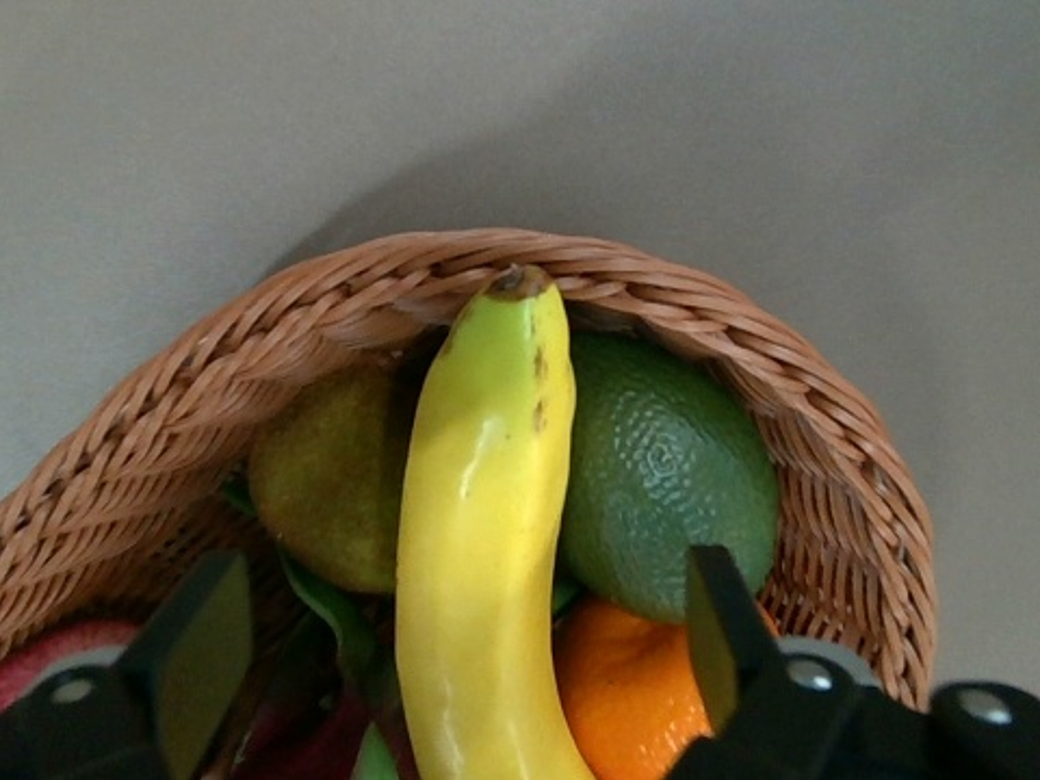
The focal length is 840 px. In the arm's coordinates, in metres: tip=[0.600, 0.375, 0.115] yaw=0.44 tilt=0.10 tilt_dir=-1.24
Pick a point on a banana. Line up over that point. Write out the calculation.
Banana: at (484, 564)
Spot straight below the gripper: (476, 500)
Offset right in the picture ~ 0.001 m
Offset up in the picture ~ -0.016 m
Picture right, in the arm's axes = (cos(yaw), sin(yaw)) = (cos(0.44), sin(0.44)) = (0.905, 0.426)
Picture up, in the arm's axes = (-sin(yaw), cos(yaw)) = (-0.426, 0.905)
Move = offset right * picture right + offset up * picture up = 0.001 * (0.905, 0.426) + (-0.016) * (-0.426, 0.905) = (0.008, -0.014) m
Goal = tip + move = (0.600, 0.375) + (0.008, -0.014) = (0.608, 0.361) m
Distance to move = sqrt(0.008**2 + (-0.014)**2) = 0.016 m
Already lined up (within 0.02 m)? 0.016 < 0.02, so yes
